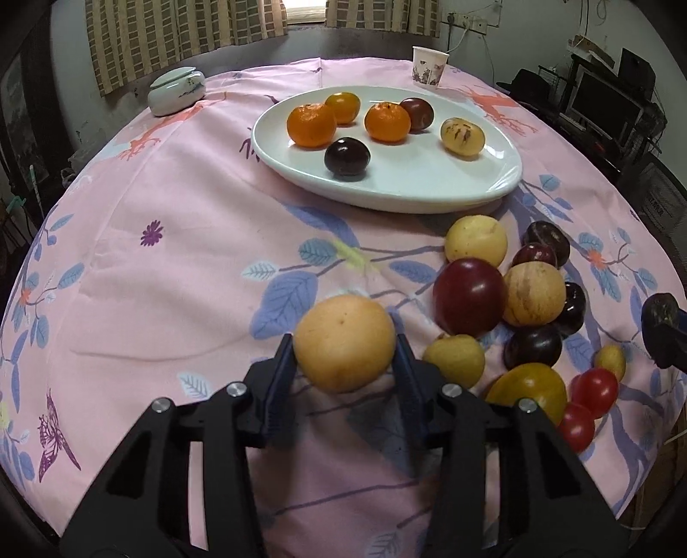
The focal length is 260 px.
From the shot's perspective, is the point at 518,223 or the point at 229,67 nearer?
the point at 518,223

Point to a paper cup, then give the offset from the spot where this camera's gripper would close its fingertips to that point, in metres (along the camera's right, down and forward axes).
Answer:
[430, 67], offset (0.163, -0.420, 0.234)

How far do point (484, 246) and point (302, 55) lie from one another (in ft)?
3.892

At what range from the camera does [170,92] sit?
1.150ft

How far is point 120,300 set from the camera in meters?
0.138

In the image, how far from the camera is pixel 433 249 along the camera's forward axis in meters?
0.164

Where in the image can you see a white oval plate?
(430,202)

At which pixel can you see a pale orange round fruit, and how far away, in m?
[344, 326], 0.102 m

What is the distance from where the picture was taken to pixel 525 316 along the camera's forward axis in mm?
109

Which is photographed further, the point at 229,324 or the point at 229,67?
the point at 229,67

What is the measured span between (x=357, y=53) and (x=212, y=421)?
4.203 ft

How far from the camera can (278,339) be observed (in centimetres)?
12.7

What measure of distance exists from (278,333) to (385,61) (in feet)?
2.439

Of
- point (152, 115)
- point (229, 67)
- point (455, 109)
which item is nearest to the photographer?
point (455, 109)

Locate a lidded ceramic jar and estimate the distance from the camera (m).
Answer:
(176, 92), 0.358 m

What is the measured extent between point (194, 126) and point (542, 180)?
47.0 centimetres

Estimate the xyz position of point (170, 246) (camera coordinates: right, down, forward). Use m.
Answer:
(-0.130, -0.020, 0.167)

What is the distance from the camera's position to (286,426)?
10.2cm

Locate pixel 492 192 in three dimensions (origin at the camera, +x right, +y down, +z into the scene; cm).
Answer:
(9.9, -5.3, 14.9)

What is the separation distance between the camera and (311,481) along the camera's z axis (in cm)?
8.5

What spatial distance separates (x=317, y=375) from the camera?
0.323 ft
